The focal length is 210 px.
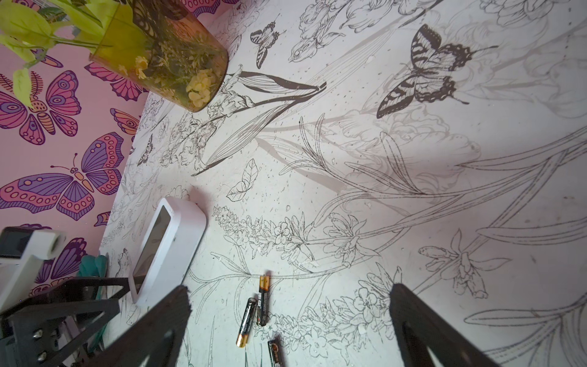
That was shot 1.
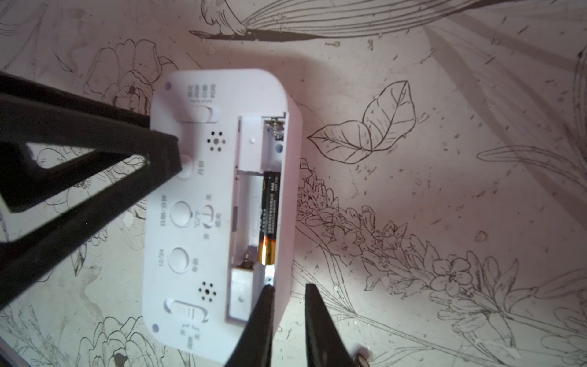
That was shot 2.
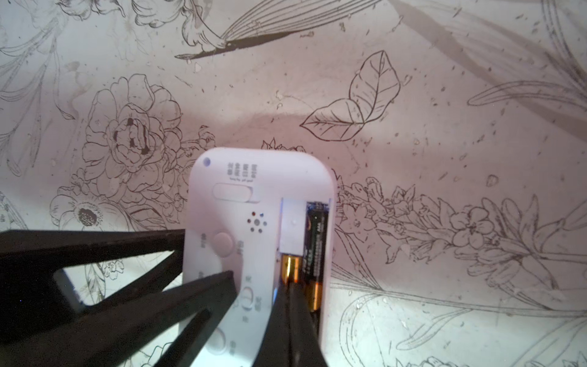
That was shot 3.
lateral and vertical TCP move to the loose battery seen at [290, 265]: right 0.0cm / up 1.2cm
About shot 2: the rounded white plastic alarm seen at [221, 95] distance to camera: 9.9cm
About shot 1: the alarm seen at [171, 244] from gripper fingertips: 23.7cm
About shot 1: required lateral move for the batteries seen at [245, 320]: left
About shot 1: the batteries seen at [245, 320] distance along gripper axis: 6.9cm
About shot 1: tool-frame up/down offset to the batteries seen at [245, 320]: down 13.2cm
